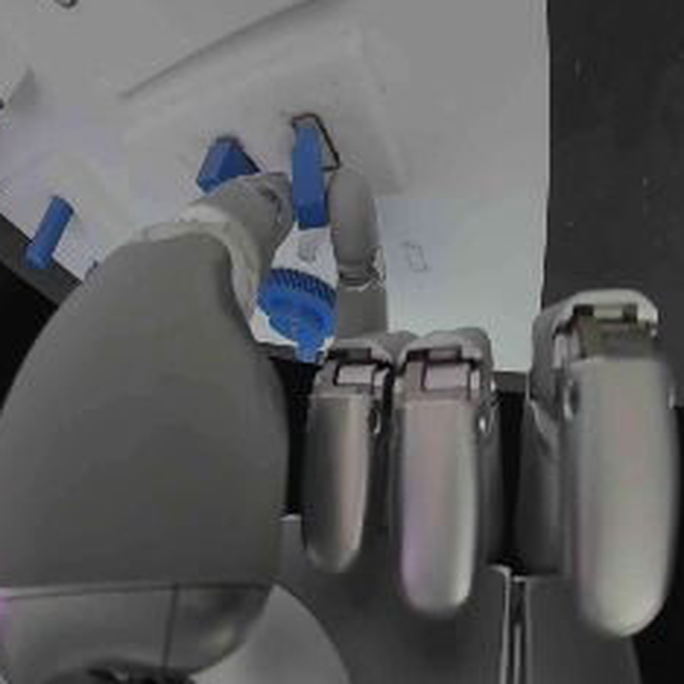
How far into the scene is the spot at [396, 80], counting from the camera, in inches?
Approx. 4.3 in.
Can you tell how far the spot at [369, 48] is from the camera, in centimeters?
Approx. 10.3 cm.
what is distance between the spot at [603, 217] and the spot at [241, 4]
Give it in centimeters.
Approx. 14.7 cm.
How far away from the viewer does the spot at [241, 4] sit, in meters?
Approx. 0.089 m.
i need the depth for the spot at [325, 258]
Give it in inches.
Approx. 8.1 in.
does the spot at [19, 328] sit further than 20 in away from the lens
Yes.
